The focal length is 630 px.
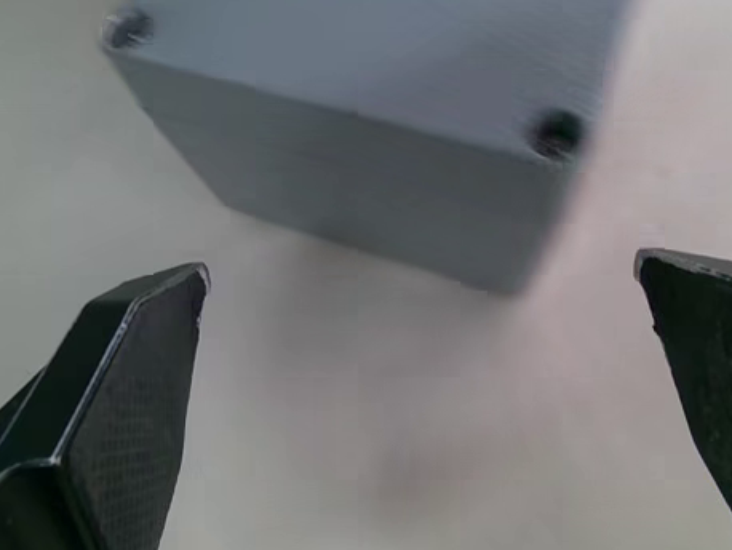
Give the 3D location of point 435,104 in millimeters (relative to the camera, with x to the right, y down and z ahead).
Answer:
(10, -25, 90)

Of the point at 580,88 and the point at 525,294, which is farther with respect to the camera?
the point at 525,294

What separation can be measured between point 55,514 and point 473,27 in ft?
0.271

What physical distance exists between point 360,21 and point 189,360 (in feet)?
0.191

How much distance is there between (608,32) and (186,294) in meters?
0.072

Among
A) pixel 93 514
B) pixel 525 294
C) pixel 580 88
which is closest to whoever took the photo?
pixel 93 514

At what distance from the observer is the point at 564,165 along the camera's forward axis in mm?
87

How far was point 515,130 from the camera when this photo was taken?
0.287 feet

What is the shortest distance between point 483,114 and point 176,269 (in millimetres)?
50

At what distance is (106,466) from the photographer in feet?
0.209

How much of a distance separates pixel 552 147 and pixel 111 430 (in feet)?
0.217

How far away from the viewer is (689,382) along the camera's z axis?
8.8cm

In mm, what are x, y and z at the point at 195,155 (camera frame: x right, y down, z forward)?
(-35, -24, 127)

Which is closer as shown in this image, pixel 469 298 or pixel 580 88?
pixel 580 88

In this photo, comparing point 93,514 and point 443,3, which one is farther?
point 443,3

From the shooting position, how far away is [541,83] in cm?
8.9

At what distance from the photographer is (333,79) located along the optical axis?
0.307 ft

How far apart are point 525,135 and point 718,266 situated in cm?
3.2

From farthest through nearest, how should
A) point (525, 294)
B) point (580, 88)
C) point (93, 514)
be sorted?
1. point (525, 294)
2. point (580, 88)
3. point (93, 514)

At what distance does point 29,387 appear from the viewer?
6.8 cm

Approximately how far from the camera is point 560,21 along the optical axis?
0.092 metres

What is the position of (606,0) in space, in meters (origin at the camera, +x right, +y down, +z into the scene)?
(0.036, -0.041, 0.092)

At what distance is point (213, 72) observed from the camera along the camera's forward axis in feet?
0.319
